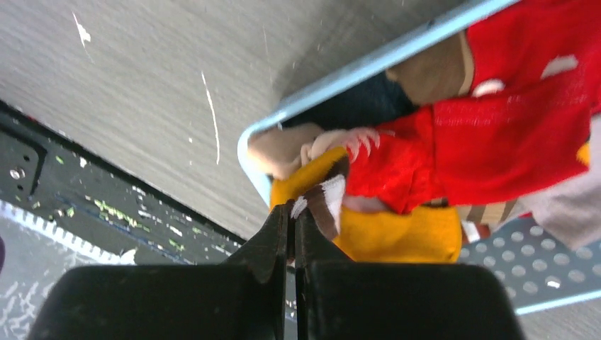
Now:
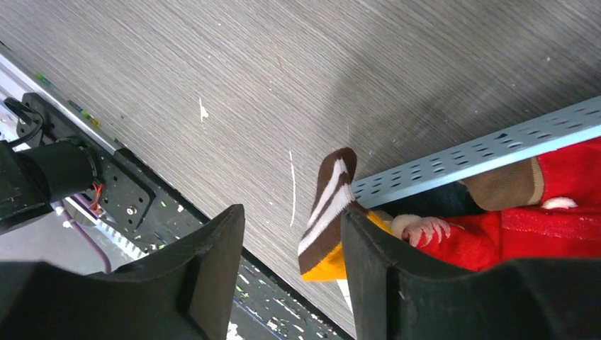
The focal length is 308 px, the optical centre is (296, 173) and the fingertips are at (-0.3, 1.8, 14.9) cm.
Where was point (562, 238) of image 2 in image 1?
[491, 124]
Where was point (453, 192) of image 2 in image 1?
[384, 94]
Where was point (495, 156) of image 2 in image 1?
[426, 33]
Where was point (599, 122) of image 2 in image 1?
out of view
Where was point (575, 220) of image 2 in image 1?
[504, 102]
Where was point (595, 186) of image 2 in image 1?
[522, 61]
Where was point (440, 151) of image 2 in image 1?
[368, 54]
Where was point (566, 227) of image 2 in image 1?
[495, 111]
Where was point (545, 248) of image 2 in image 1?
[476, 140]
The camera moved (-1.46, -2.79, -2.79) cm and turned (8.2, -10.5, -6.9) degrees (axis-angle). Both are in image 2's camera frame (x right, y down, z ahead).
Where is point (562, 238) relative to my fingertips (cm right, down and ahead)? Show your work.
In image 1: (491, 124)
Lens distortion: small
With the camera's turn undone = (491, 124) rotated by (-8.2, 10.5, 6.9) degrees = (582, 195)
Disparity in y = 195 − 238 = -43 px
Pixels from centre = 195 − 173 = 22 px
Depth = (focal length × move down − pixels from centre × move ahead) ÷ disparity = (308 × (-2.79) − 22 × (-2.79)) ÷ (-43) = (-859.32 − (-61.38)) ÷ (-43) = -797.94 ÷ (-43) = 18.6 cm
Right of the camera ≈ 16.3 cm
Down from the camera ≈ 4.0 cm
From the fingertips = (right, down, depth) − fingertips = (16.3, 4.0, 18.6) − (-0.3, 1.8, 14.9) = (16.6, 2.2, 3.7) cm
Between the fingers? no
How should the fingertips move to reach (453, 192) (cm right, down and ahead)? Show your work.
In image 1: (384, 94)
Lens distortion: small
With the camera's turn undone = (384, 94) rotated by (-8.2, 10.5, 6.9) degrees = (453, 151)
Disparity in y = 151 − 192 = -41 px
Pixels from centre = 151 − 173 = -22 px
Depth = (focal length × move down − pixels from centre × move ahead) ÷ disparity = (308 × (-2.79) − (-22) × (-2.79)) ÷ (-41) = (-859.32 − 61.38) ÷ (-41) = -920.7 ÷ (-41) = 22.5 cm
Right of the camera = (x − centre x) × depth ÷ focal length = (453 − 296) × 22.5 ÷ 308 = 11.5 cm
Down from the camera = (y − centre y) × depth ÷ focal length = (192 − 173) × 22.5 ÷ 308 = 1.4 cm
From the fingertips = (right, down, depth) − fingertips = (11.5, 1.4, 22.5) − (-0.3, 1.8, 14.9) = (11.8, -0.4, 7.6) cm
Between the fingers? no
